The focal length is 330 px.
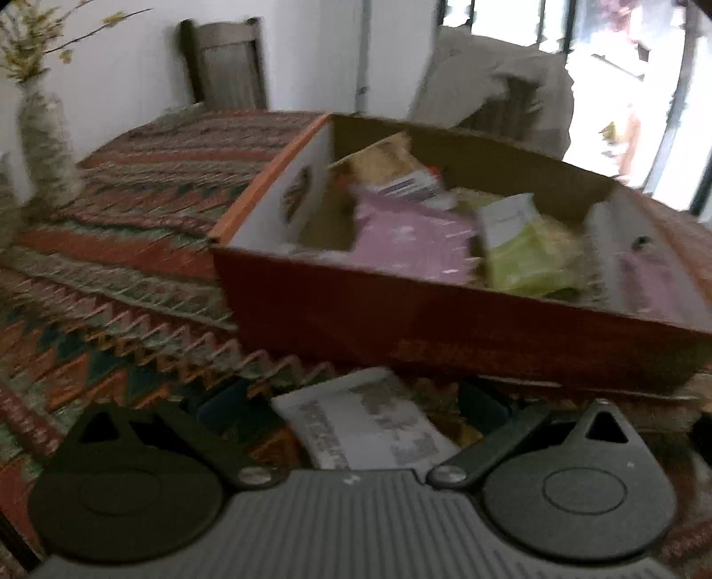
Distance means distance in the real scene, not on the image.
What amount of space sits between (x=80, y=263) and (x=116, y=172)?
0.223 metres

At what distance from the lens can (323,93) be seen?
5.180ft

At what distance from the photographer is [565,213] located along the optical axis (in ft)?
1.020

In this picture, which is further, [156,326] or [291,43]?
[291,43]

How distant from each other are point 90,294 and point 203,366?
0.132m

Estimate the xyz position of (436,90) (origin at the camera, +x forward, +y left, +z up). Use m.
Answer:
(0.897, -0.265, 0.661)

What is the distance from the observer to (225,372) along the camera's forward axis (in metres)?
0.169

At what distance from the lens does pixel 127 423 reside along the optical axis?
69mm

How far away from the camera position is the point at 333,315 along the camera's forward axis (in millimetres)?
147

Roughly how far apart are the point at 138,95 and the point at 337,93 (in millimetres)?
1323

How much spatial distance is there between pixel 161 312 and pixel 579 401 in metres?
0.271

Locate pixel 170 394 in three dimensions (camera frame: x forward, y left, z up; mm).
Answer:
(156, 99, -53)

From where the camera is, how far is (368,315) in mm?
142

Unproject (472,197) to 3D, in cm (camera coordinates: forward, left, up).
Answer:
(31.8, -12.3, 10.3)

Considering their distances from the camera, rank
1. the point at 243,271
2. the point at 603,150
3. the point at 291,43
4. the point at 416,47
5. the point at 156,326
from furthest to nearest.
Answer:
1. the point at 603,150
2. the point at 416,47
3. the point at 291,43
4. the point at 156,326
5. the point at 243,271

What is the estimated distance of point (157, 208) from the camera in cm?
28.8

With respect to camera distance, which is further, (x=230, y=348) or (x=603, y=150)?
(x=603, y=150)

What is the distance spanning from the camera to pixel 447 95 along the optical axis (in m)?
0.896

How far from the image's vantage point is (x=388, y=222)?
0.187m

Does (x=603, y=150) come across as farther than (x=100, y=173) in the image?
Yes

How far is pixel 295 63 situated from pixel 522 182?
4.453 feet

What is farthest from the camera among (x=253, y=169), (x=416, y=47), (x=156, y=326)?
(x=416, y=47)

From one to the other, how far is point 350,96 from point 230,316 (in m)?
1.671
